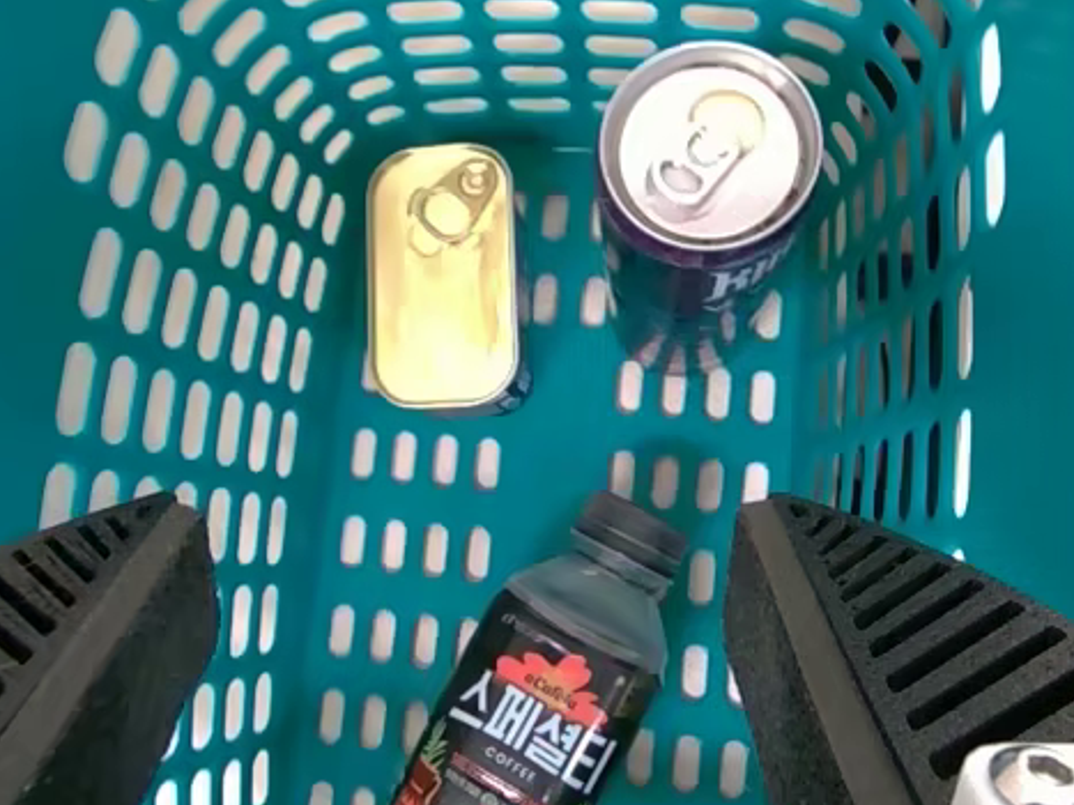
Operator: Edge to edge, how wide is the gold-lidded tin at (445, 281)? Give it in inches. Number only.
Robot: 2.2
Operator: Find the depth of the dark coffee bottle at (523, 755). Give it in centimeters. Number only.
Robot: 29.1
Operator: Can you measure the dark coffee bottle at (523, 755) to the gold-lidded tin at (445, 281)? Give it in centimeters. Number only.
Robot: 16.9
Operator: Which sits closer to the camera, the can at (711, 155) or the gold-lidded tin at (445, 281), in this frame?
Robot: can
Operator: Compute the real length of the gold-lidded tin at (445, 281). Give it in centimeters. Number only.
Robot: 10.3
